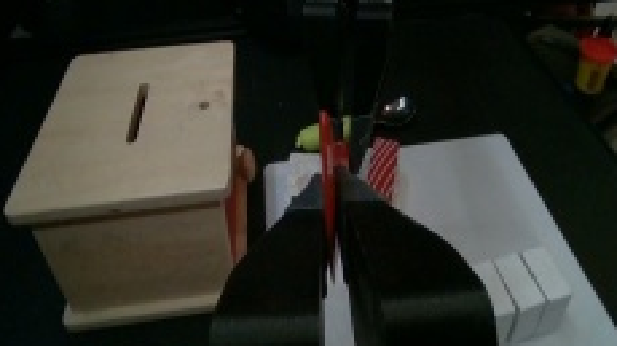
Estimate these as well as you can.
- the wooden box est. width: 14.3 cm
- depth at the wooden box: 28.1 cm
